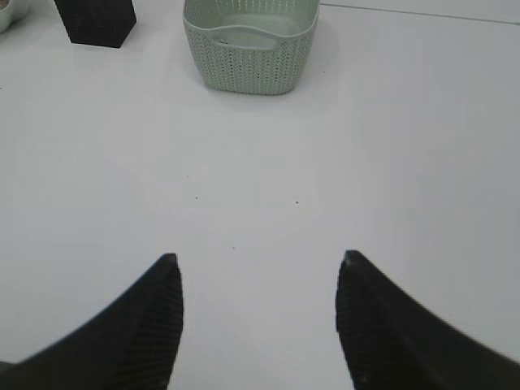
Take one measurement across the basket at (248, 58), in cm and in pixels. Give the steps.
Physical span ≈ 13.7 cm
Opposite edges: (189, 47), (310, 47)
Span in the image = 310 - 189 = 121 px
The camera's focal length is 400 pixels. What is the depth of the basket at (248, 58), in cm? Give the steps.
Distance from the camera = focal length × physical span / span in the image = 400 × 13.7 / 121 = 45.3 cm
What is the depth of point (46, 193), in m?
0.40
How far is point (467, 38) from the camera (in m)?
0.58
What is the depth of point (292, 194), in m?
0.41
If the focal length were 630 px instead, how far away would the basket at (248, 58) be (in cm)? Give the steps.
Distance from the camera = focal length × physical span / span in the image = 630 × 13.7 / 121 = 71.3 cm
